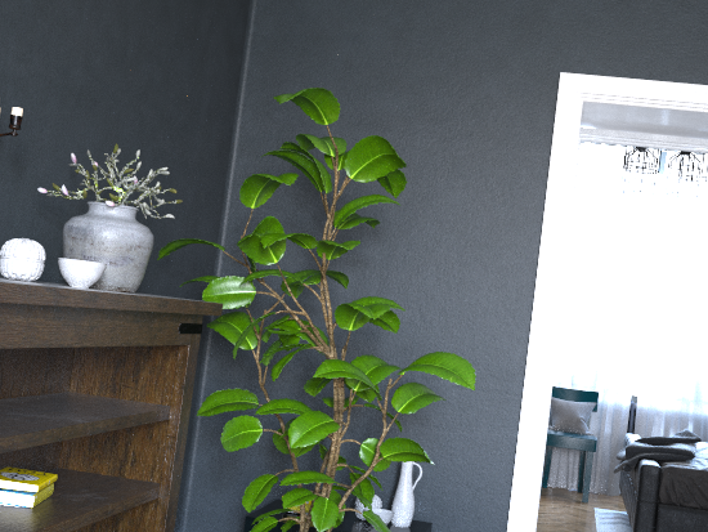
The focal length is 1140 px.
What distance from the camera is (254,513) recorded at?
14.4 feet

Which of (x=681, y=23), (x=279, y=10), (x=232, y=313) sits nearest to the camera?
(x=232, y=313)

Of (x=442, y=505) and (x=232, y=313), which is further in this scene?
(x=442, y=505)

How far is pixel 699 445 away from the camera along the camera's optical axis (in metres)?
7.14

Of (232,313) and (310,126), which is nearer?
(232,313)

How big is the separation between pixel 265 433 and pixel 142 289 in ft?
3.34

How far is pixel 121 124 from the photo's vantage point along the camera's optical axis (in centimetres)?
379

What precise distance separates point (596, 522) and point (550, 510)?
39 centimetres

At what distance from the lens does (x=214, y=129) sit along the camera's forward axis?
4694 mm

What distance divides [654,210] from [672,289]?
797mm

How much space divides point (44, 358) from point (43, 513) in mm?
623

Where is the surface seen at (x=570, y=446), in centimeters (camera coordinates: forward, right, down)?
(842, 161, 133)

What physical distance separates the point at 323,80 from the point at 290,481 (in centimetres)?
203

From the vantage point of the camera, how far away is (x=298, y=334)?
3.76 m

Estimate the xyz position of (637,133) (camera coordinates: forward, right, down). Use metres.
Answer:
(5.52, 1.39, -0.65)

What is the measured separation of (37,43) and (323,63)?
1.89 metres

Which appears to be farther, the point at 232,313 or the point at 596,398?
the point at 596,398

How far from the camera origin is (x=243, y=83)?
4958 mm

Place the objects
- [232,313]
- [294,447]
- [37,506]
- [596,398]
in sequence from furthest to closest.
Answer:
[596,398] → [232,313] → [294,447] → [37,506]

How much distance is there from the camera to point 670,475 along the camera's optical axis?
20.6ft

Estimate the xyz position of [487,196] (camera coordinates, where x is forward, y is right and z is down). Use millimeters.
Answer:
(4729, 555, -290)

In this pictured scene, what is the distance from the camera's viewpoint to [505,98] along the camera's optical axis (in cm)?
474

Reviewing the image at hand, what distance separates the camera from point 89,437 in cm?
352
